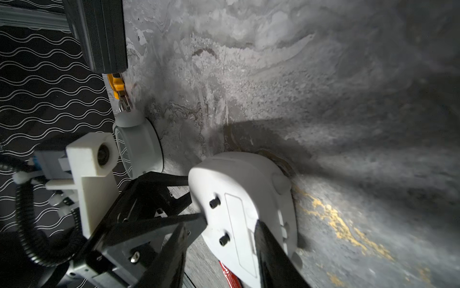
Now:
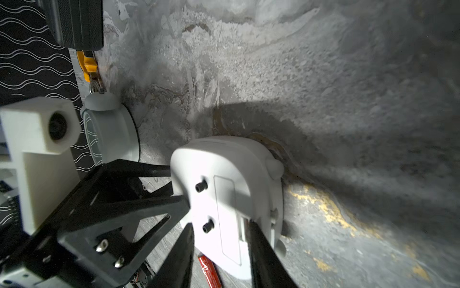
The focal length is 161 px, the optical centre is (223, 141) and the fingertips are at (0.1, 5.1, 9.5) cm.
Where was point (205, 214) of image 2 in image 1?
[221, 227]
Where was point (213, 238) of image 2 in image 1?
[230, 251]
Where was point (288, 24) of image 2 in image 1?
[286, 49]
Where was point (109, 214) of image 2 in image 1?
[140, 231]
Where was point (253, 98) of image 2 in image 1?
[259, 117]
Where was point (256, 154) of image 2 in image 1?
[263, 171]
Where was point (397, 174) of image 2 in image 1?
[405, 198]
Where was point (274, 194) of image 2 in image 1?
[283, 209]
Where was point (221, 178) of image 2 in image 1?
[231, 196]
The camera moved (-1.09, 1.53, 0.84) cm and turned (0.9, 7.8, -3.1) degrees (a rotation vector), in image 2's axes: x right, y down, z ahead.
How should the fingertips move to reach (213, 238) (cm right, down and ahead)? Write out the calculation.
Same point in image 1: (230, 251)
Lens distortion: small, but non-square pixels can throw off triangulation
Depth by eye ≈ 12.3 cm
Right of the camera ≈ -0.7 cm
Down from the camera ≈ 6.9 cm
Offset = (right, down, depth) − fingertips = (-0.7, 6.9, 12.3) − (0.1, 5.1, 9.5) = (-0.8, 1.8, 2.8) cm
Between the fingers? no
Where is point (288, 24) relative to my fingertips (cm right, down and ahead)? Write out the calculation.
Same point in image 1: (286, 49)
Lens distortion: small
Without the rotation = (286, 49) rotated by (-0.9, -7.8, 3.1) degrees = (266, 59)
Disparity in y = 59 − 24 = 35 px
Pixels from centre = 59 − 141 = -82 px
Depth = (focal length × move down − pixels from centre × move ahead) / disparity = (161 × 1.53 − (-82) × 0.84) / 35 = (246.33 − (-68.88)) / 35 = 315.21 / 35 = 9.0 cm
Right of the camera ≈ 3.7 cm
Down from the camera ≈ -6.1 cm
Offset = (right, down, depth) − fingertips = (3.7, -6.1, 9.0) − (0.1, 5.1, 9.5) = (3.6, -11.2, -0.5) cm
Between the fingers? no
